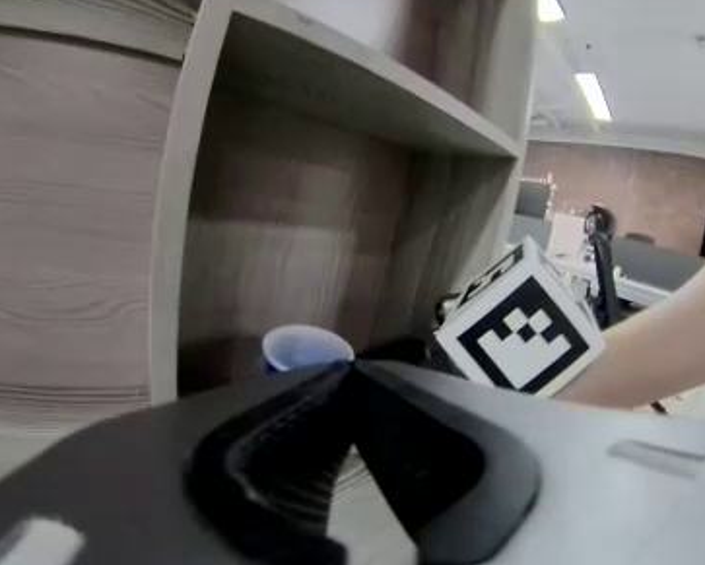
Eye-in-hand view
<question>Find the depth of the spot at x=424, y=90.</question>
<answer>~0.135 m</answer>
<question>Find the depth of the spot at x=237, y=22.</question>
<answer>~0.081 m</answer>
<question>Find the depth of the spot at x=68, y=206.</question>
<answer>~0.150 m</answer>
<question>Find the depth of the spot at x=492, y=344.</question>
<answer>~0.139 m</answer>
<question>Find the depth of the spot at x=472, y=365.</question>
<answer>~0.143 m</answer>
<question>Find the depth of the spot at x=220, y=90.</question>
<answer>~0.176 m</answer>
